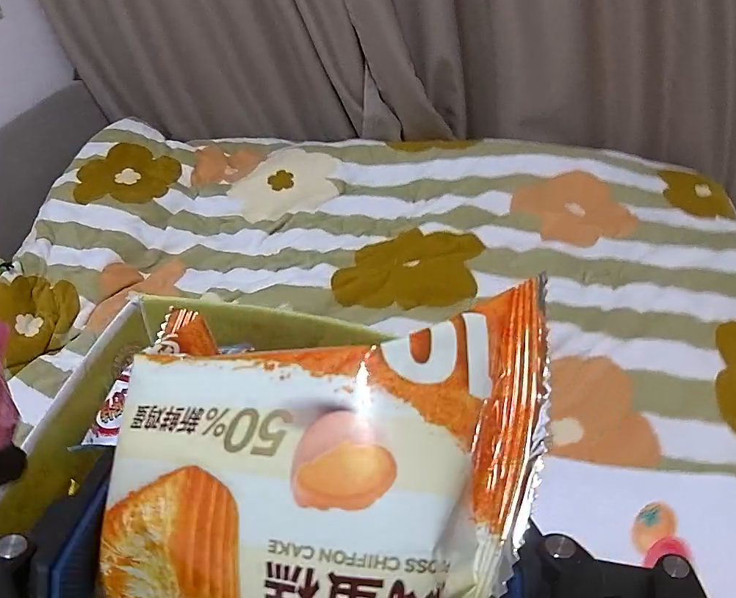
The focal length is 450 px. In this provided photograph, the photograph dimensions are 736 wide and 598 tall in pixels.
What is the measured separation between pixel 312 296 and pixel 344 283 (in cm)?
6.7

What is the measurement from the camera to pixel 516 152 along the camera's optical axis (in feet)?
3.712

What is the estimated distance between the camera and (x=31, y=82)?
1.159 m

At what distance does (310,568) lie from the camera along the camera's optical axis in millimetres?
64

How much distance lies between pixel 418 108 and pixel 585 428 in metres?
1.026

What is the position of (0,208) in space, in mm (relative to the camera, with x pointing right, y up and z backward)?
(-1097, 309, -1026)

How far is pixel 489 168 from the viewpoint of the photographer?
110.0 centimetres

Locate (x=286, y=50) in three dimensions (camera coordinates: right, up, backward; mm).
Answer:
(-229, 817, -1306)

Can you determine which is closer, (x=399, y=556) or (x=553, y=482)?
(x=399, y=556)

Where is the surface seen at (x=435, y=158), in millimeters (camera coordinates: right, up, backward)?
(191, 377, -1171)

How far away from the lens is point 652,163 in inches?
43.53

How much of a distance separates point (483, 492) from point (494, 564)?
0.013m

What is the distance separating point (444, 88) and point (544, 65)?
327mm

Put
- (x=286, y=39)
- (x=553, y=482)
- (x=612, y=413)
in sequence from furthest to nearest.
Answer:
(x=286, y=39), (x=612, y=413), (x=553, y=482)

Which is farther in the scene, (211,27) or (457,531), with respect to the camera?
(211,27)

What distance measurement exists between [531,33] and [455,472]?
139.9cm

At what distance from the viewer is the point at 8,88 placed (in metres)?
1.073

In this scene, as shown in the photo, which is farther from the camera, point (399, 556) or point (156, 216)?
point (156, 216)

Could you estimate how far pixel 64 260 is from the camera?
3.124 ft

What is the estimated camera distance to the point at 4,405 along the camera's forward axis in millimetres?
128

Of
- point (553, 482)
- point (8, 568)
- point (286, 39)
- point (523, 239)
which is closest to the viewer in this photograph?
point (8, 568)

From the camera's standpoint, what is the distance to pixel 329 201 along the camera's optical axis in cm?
110.2

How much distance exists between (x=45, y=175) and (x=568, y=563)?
161.9 cm
